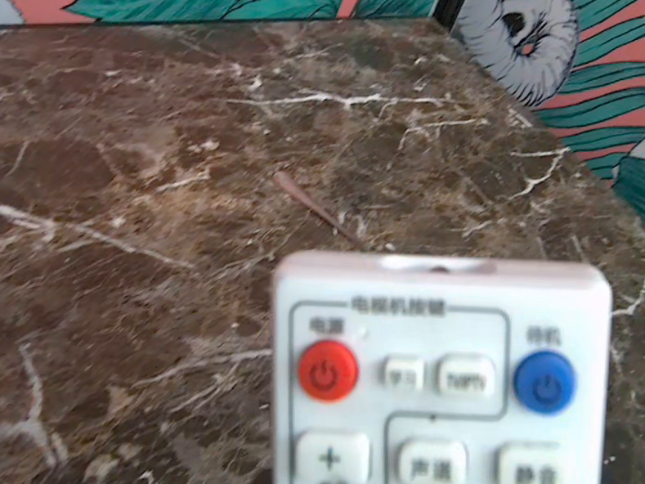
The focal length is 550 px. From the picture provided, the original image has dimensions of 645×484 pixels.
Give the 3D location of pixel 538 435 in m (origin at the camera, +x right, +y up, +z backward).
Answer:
(0.031, -0.025, -0.076)

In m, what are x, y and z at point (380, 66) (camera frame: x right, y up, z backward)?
(0.075, 0.208, -0.677)

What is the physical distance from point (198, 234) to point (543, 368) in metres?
0.387

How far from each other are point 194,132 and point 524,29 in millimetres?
541

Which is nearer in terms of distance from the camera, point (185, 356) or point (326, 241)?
point (185, 356)

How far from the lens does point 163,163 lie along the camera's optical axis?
0.475 metres

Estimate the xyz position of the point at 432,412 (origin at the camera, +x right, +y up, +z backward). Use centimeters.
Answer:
(1.6, -2.2, -7.9)

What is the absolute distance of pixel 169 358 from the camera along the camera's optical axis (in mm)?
376

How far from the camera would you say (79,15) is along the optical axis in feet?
1.942

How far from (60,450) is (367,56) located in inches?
20.11

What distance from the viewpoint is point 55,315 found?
1.229ft

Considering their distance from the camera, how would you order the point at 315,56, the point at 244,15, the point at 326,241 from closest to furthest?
the point at 326,241
the point at 315,56
the point at 244,15

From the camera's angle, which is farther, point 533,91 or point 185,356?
point 533,91

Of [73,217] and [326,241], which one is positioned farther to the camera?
[326,241]

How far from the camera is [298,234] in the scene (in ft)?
1.531

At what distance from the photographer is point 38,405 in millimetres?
342

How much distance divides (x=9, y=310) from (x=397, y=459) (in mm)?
346

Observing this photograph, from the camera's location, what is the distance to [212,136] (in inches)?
20.11

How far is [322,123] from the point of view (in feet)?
1.874

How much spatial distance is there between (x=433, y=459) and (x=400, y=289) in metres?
0.023

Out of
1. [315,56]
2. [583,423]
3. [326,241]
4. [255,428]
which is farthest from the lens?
[315,56]

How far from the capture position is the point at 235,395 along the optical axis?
37.1cm

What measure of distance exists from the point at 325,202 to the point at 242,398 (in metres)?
0.185
